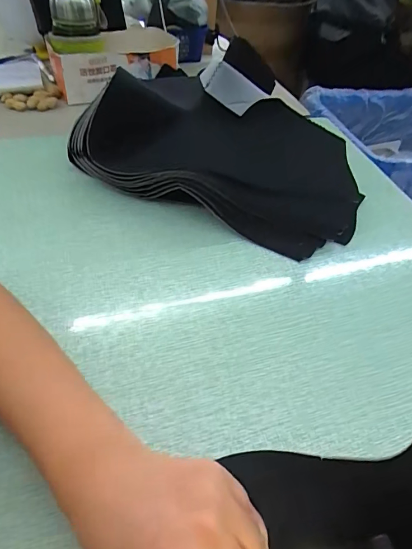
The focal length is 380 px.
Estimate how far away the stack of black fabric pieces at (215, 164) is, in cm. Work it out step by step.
Endpoints: (81, 113), (356, 223)
Actual size ≈ 35.6 cm
Size in pixels = √((356 − 81)² + (223 − 113)²) = 296 px
Distance = focal length × actual size / size in pixels = 380 × 35.6 / 296 = 45.7 cm
